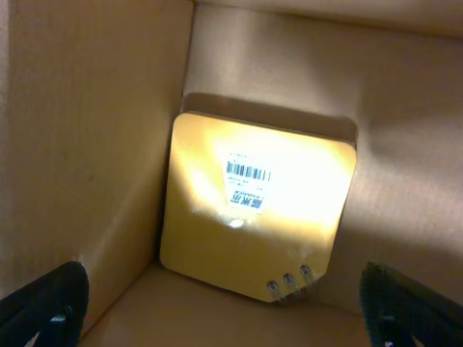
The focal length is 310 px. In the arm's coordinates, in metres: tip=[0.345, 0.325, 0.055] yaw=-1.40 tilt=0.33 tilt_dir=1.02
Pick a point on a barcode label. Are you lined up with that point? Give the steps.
Barcode label: at (247, 172)
Where the gripper would land: (246, 228)
Offset right in the picture ~ 0.000 m
Offset up in the picture ~ 0.025 m
Picture right, in the arm's axes = (cos(yaw), sin(yaw)) = (cos(-1.40), sin(-1.40)) = (0.170, -0.985)
Picture up, in the arm's axes = (-sin(yaw), cos(yaw)) = (0.985, 0.170)
Move = offset right * picture right + offset up * picture up = 0.000 * (0.170, -0.985) + 0.025 * (0.985, 0.170) = (0.025, 0.004) m
Target = tip + move = (0.345, 0.325) + (0.025, 0.004) = (0.370, 0.329) m
Length of the move = sqrt(0.025**2 + 0.004**2) = 0.025 m
Lined up (within 0.02 m)? 0.025 >= 0.02, so no
